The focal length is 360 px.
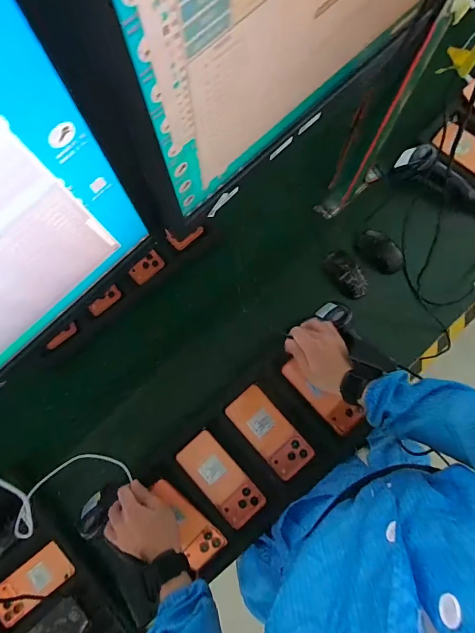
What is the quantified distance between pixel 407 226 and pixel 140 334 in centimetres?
65.3

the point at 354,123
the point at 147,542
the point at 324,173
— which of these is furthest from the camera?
the point at 324,173

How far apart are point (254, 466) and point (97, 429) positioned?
0.36 m

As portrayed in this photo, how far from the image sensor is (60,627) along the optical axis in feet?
2.19

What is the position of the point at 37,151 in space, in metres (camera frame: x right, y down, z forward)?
(-0.086, -0.071, 0.154)

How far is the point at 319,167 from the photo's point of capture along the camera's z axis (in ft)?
2.48

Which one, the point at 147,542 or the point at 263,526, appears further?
the point at 263,526

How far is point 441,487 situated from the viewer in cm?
38.6

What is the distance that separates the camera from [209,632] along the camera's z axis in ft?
1.41

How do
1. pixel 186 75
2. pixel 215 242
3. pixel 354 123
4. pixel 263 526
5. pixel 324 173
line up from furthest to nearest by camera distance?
pixel 215 242, pixel 324 173, pixel 354 123, pixel 263 526, pixel 186 75

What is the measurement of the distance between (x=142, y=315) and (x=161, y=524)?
1.446ft

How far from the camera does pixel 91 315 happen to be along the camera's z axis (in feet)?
2.57

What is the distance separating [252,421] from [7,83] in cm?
59.3

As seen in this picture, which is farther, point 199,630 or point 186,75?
point 199,630

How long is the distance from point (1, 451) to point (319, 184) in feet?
2.67

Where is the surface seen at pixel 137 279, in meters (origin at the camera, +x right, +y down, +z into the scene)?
(-0.224, -0.082, 0.801)

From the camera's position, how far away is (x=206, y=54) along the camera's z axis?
18.6cm

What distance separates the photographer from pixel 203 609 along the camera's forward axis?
447 millimetres

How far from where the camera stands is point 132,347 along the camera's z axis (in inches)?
32.60

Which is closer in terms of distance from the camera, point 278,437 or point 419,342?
point 278,437

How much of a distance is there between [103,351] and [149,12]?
2.405 feet

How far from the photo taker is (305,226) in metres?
0.83

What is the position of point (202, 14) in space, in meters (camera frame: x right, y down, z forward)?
(-0.016, -0.137, 0.162)
